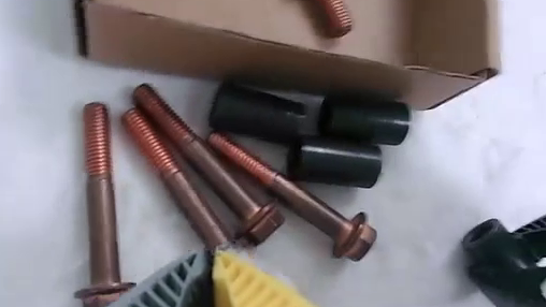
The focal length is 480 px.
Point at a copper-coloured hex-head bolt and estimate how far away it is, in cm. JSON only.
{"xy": [262, 220], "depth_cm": 18.2}
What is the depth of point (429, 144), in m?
0.22
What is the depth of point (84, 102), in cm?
18.4
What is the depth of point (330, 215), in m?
0.18
